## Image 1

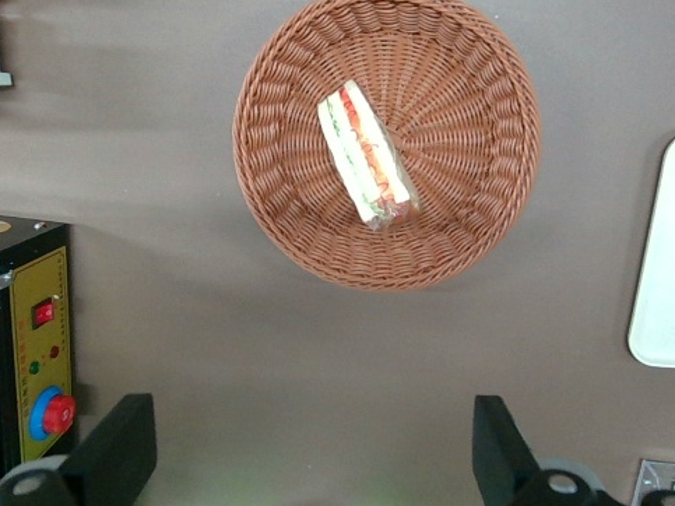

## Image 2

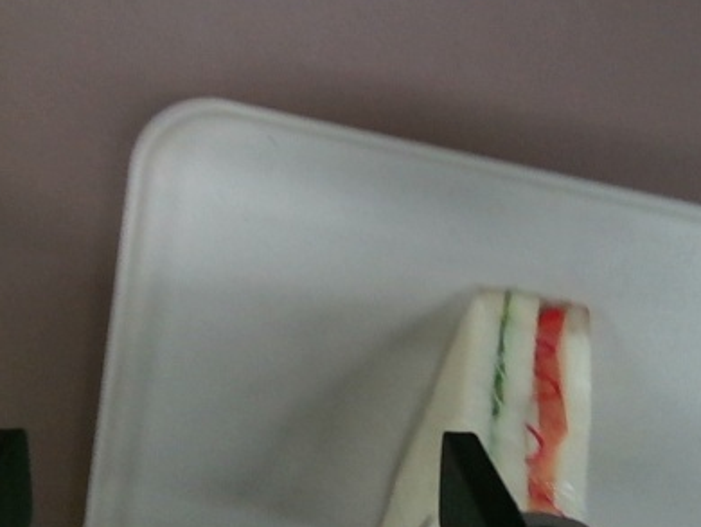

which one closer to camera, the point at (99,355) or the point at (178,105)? point at (178,105)
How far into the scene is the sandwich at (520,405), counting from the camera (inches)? 11
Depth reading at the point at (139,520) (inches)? 14
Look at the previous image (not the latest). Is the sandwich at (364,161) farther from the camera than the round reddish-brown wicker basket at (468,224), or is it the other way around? round reddish-brown wicker basket
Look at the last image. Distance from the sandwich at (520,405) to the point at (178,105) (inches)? 7
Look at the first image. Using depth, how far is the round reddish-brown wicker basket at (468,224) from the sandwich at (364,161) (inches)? 6
